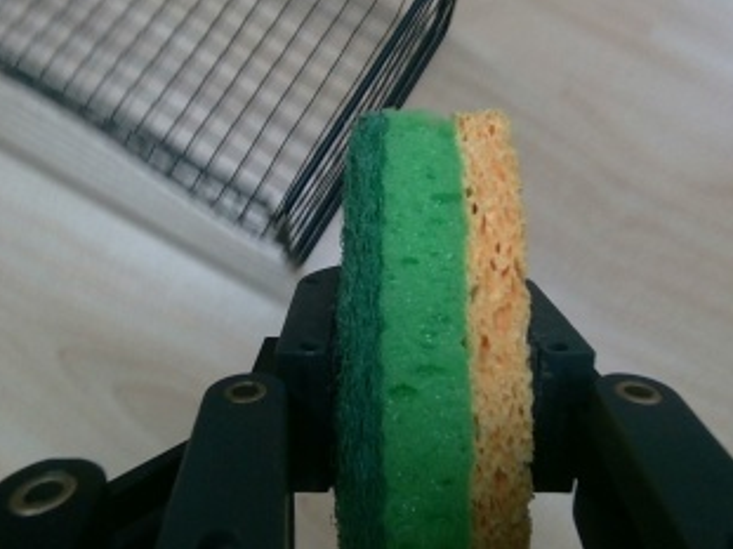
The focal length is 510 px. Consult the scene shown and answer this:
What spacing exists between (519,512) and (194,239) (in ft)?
0.63

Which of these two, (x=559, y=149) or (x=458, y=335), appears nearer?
(x=458, y=335)

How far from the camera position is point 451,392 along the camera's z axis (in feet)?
0.22

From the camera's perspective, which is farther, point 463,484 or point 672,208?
point 672,208

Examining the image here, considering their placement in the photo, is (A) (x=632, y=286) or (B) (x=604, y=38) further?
(B) (x=604, y=38)

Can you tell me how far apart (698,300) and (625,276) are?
3.5 centimetres

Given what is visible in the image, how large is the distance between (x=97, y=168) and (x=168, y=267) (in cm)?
5.8

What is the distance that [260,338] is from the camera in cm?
21.9

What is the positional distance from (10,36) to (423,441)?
11.19 inches

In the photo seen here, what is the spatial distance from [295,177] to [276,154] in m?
0.01

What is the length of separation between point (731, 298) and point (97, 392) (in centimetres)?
28.2

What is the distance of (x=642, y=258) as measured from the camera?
0.768 ft

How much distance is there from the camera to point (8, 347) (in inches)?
8.39

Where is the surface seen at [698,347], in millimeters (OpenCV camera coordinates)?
(148, 33, 226)

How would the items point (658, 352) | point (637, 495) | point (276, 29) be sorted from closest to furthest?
point (637, 495)
point (658, 352)
point (276, 29)

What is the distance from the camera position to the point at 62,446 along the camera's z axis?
8.09 inches

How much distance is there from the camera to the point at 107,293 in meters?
0.22

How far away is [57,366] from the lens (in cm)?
21.2

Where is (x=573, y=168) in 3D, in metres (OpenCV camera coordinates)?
(0.099, -0.050, 0.243)

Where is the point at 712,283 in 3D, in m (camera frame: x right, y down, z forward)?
(0.159, 0.004, 0.233)

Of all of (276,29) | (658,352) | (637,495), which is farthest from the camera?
(276,29)

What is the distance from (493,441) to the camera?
6.6 centimetres

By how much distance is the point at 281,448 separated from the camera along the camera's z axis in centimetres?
6.1
